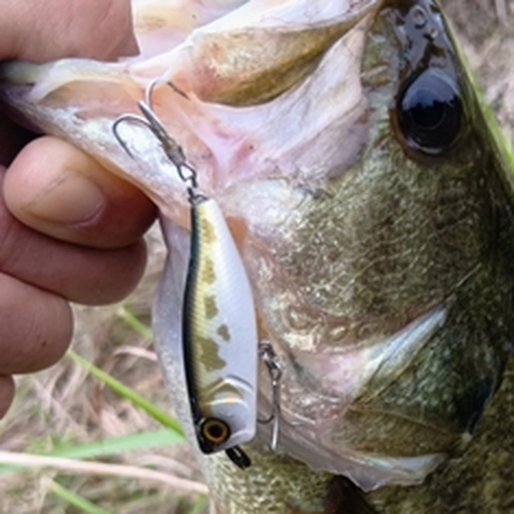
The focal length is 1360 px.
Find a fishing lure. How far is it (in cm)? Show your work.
Location: (217, 320)
Opposite edges: (152, 84), (248, 464)
Size in the image = √((248 − 152)² + (464 − 84)²) = 392 px
Physical size ≈ 6.3 cm
Distance from the camera = focal length × physical size ÷ size in the image = 1360 × 6.3 ÷ 392 = 21.9 cm
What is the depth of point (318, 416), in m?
0.243
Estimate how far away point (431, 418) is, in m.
0.248
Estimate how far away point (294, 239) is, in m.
0.231
